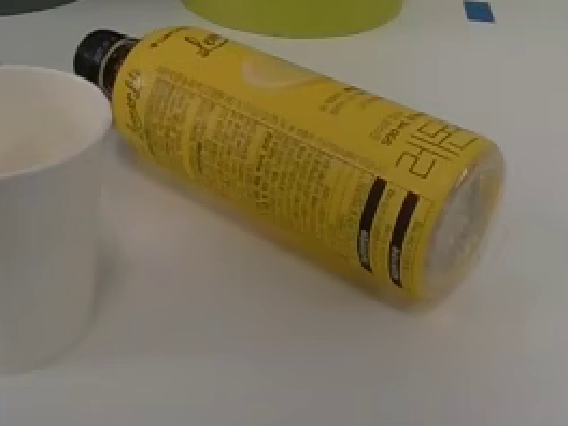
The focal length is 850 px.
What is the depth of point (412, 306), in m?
0.321
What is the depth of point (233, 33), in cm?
53.7
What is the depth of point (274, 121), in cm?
32.2
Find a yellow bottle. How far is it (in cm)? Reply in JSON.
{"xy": [392, 199], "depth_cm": 28.9}
